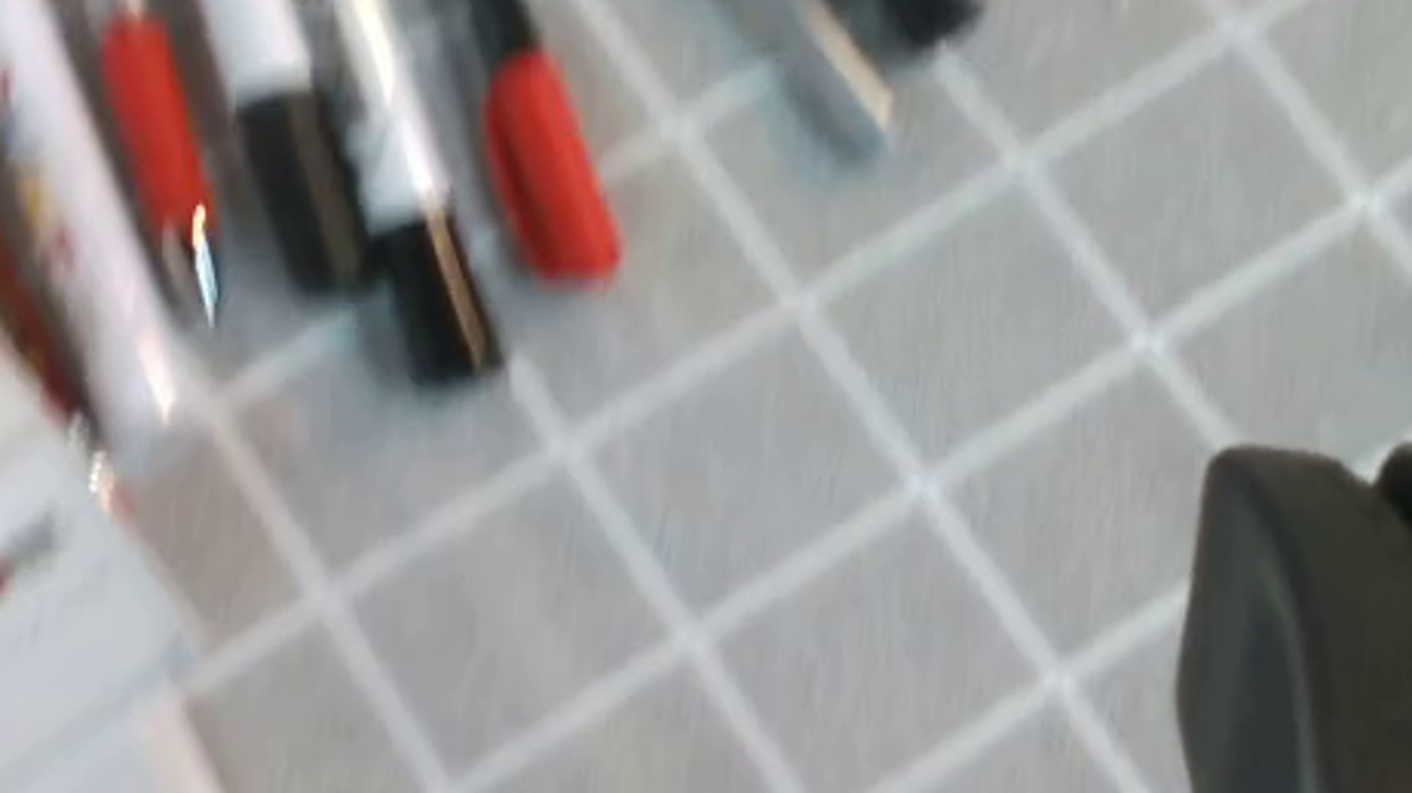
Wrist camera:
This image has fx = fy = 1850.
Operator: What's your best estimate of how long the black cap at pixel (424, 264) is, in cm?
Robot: 2.7
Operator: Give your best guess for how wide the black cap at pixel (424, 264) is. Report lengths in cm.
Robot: 1.4
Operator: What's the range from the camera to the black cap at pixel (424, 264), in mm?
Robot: 312
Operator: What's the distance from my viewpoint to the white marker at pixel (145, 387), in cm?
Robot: 30.8
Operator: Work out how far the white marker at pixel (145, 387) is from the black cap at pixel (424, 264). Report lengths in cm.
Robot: 5.0
